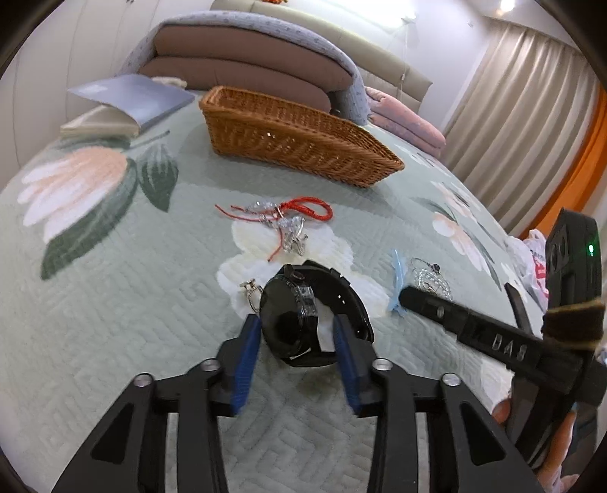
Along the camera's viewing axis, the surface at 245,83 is 511 millimeters out.
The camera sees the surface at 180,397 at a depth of 57 millimeters.
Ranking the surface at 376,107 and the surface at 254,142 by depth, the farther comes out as the surface at 376,107.
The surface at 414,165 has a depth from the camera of 703 millimeters.
